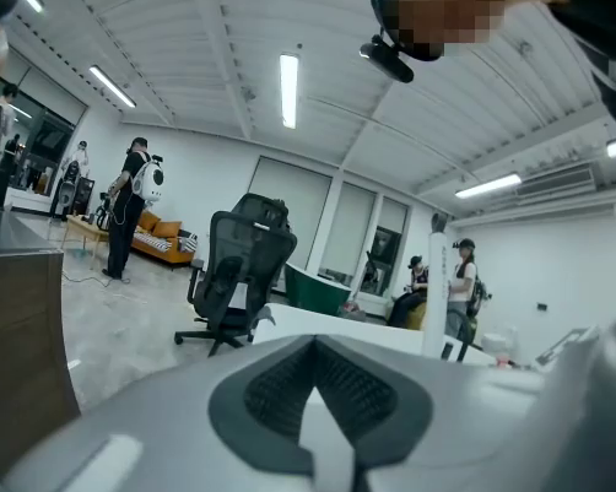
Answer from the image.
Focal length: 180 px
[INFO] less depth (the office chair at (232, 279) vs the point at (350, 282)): the office chair at (232, 279)
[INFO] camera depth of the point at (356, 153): 3.05m
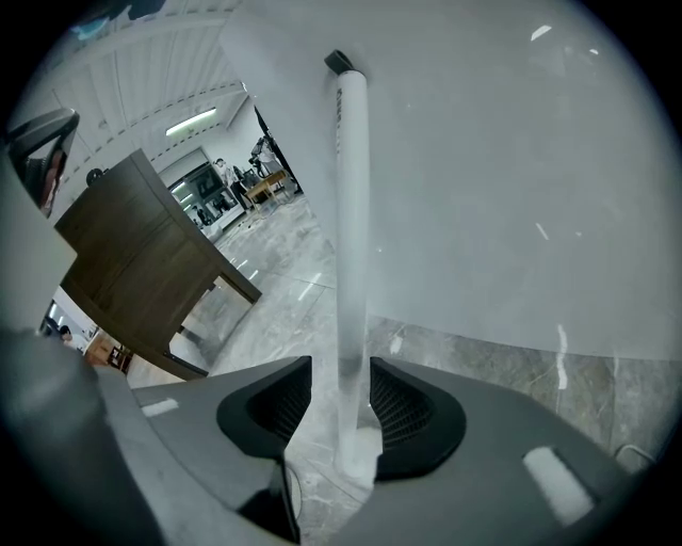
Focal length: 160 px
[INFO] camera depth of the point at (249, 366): 0.42m
